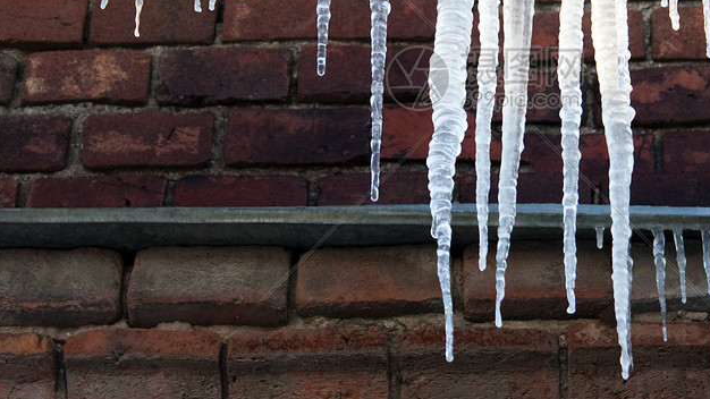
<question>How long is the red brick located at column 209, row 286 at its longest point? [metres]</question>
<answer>0.20</answer>
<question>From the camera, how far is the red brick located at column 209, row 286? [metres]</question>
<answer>1.81</answer>
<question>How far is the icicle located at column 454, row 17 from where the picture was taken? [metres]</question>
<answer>1.59</answer>
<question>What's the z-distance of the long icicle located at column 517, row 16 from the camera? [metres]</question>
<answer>1.62</answer>
